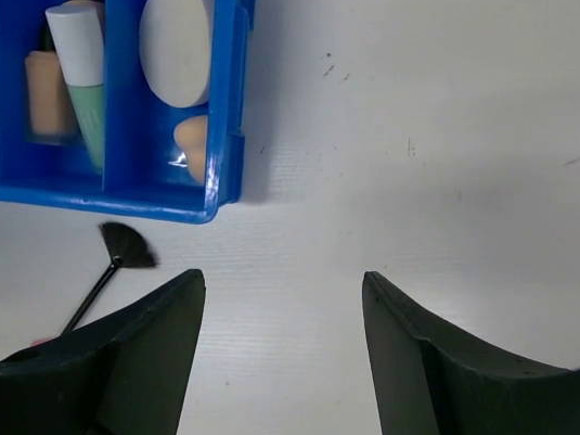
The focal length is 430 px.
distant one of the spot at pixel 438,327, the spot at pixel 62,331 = the spot at pixel 62,331
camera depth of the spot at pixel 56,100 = 32.5 centimetres
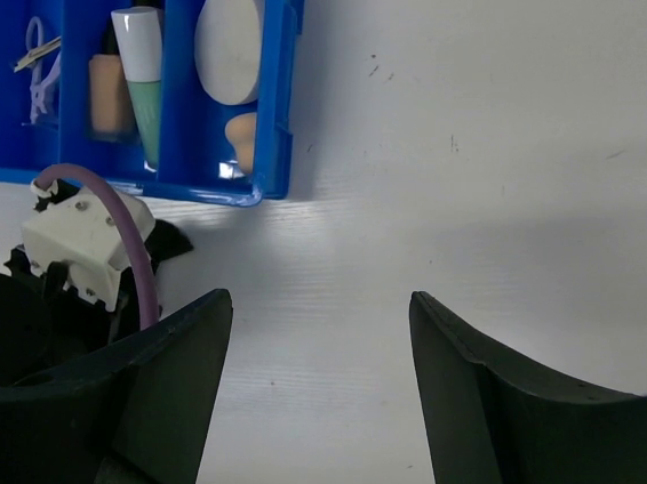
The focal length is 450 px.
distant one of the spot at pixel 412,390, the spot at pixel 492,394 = the spot at pixel 412,390
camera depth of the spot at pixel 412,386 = 38.1 centimetres
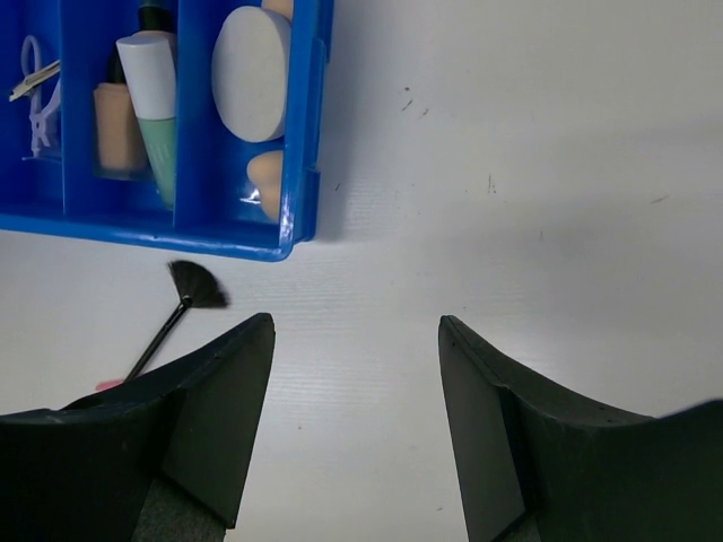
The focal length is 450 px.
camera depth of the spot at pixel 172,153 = 30.6 centimetres
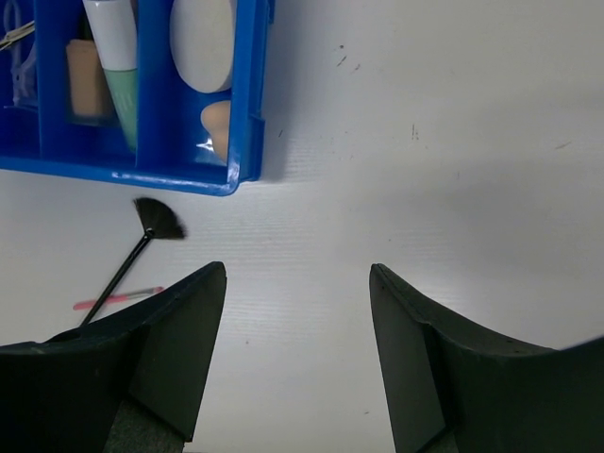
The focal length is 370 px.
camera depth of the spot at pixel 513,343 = 7.1 centimetres
